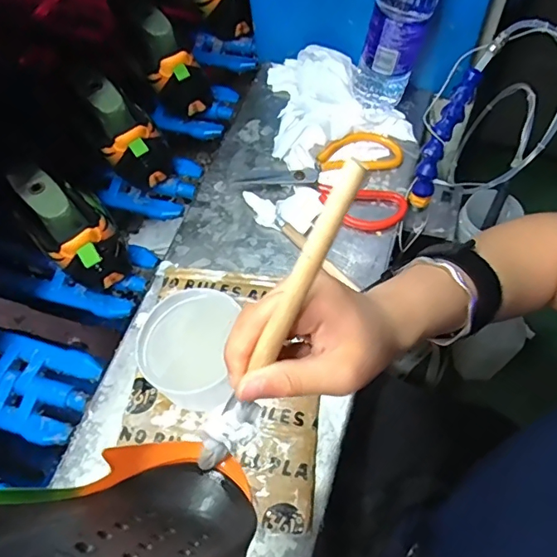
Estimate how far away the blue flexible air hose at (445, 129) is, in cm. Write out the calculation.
Endpoints: (472, 66), (413, 205)
True size ≈ 16.2 cm
Size in pixels = √((472 - 413)² + (205 - 66)²) = 151 px
Focal length ≈ 490 px
Depth = focal length · true size / size in pixels = 490 · 16.2 / 151 = 52.6 cm
